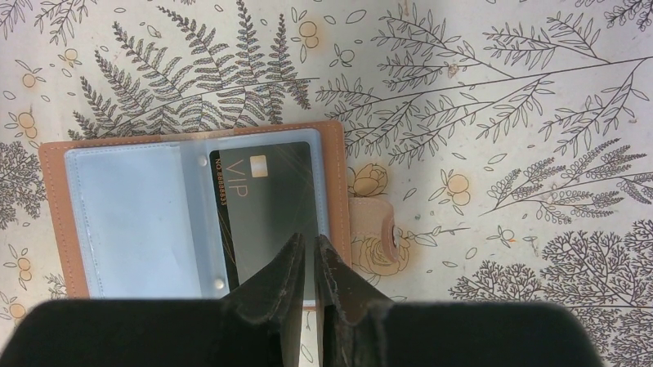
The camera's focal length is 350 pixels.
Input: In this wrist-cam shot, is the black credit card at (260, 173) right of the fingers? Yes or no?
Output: No.
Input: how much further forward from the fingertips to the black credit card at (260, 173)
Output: 4.7 centimetres.
